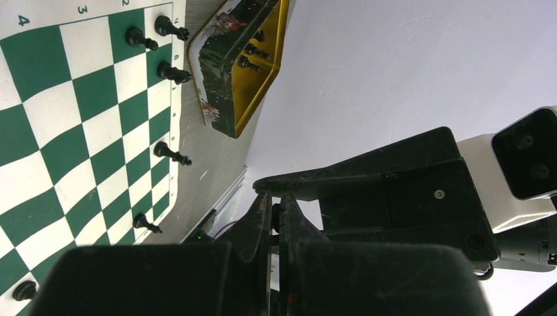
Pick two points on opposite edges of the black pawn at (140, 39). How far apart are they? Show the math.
Real size ≈ 2.6 cm
Edges: (126, 32), (157, 48)
Apparent size = √((157 − 126)² + (48 − 32)²) = 35 px
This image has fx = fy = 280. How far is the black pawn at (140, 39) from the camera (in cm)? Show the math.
Depth = focal length × real size / apparent size = 280 × 2.6 / 35 = 20.8 cm
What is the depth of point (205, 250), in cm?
3.3
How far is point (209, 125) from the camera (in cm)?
44.0
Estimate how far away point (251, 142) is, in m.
0.805
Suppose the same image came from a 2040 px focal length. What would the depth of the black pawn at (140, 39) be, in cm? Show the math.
Depth = focal length × real size / apparent size = 2040 × 2.6 / 35 = 151.5 cm
